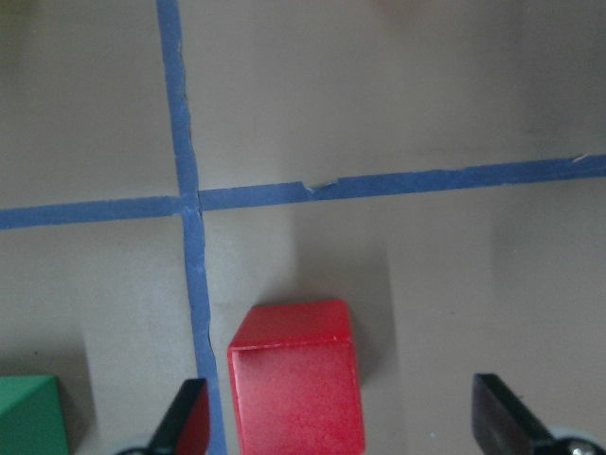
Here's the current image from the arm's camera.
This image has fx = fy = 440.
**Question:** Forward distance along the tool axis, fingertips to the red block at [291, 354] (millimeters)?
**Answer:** 9 millimeters.

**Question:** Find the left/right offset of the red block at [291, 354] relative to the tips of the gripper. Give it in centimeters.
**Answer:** Left 1.7 centimeters.

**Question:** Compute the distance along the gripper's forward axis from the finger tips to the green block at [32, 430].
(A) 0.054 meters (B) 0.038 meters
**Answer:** B

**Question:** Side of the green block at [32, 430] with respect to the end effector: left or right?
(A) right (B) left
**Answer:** B

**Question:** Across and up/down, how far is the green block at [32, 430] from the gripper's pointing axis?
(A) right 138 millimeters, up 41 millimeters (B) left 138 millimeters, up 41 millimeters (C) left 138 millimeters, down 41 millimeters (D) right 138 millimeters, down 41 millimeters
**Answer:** C

